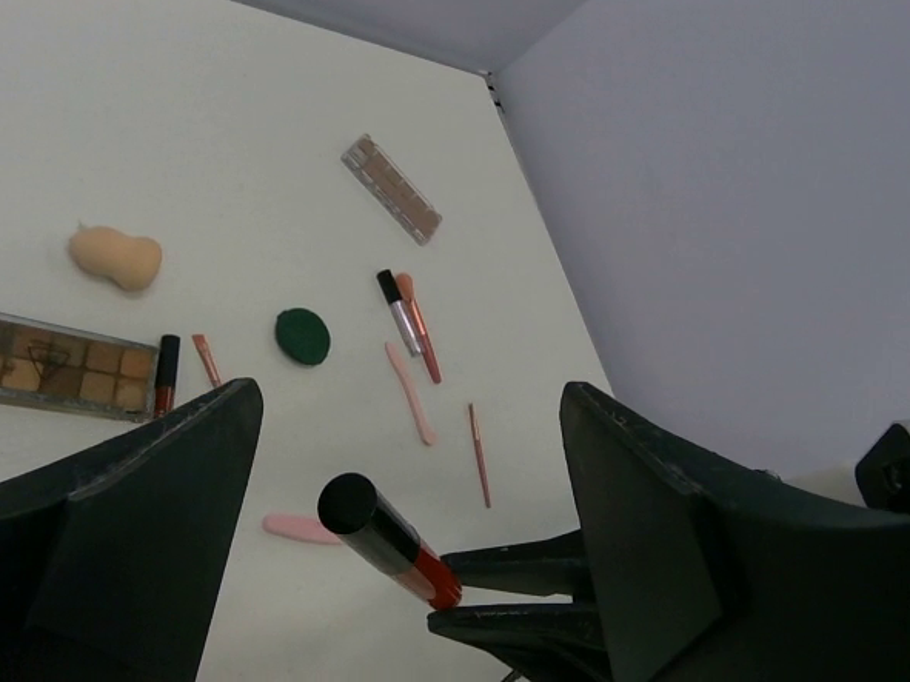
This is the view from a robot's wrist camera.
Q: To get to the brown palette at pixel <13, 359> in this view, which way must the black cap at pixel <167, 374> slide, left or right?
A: left
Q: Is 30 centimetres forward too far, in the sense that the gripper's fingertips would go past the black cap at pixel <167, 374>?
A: yes
